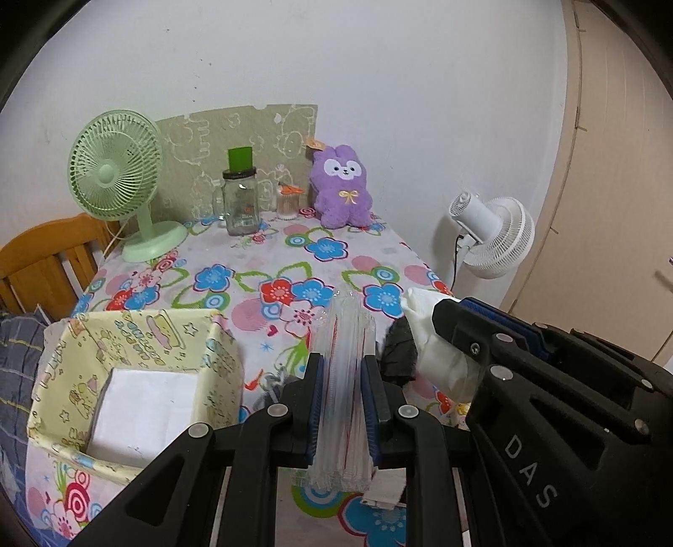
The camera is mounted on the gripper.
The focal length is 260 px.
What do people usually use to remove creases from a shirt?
A clothes iron

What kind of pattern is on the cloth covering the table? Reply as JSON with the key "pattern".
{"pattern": "floral"}

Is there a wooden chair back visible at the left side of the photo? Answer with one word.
Yes

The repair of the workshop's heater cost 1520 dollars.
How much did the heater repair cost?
The heater repair cost 1520 dollars.

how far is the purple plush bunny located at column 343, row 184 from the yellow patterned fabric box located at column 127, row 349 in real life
519 millimetres

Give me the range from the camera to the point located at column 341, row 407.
115 millimetres

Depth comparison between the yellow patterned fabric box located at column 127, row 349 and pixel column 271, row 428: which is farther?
The yellow patterned fabric box located at column 127, row 349

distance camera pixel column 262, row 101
470 millimetres

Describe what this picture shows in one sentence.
A black gripper holds a bundle of clear plastic-looking strips over a table with a flowery cloth, where a yellow cartoon-print box, a green fan, a glass jar mug and a purple plush toy also sit.

